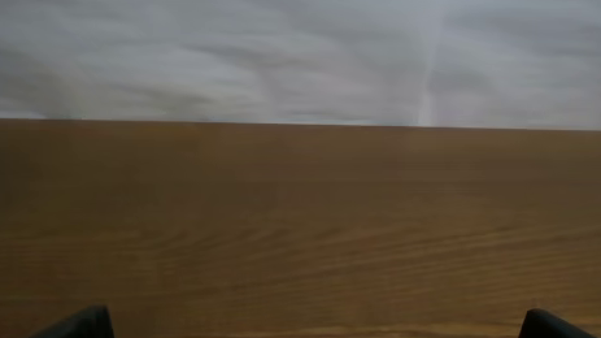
- Between the surface at (169, 269) and the surface at (443, 203), which is at greater depth?
- the surface at (443, 203)
- Between the surface at (384, 219) and the surface at (571, 160), which is at greater depth?
- the surface at (571, 160)
- Is the camera more than 50 inches away from the surface at (419, 163)?
- nope
- What depth does the camera see the surface at (596, 1) at (inches)?
- 23.4 inches
- Looking at this photo, what's the depth of the surface at (130, 143) (inches)?
- 21.8 inches
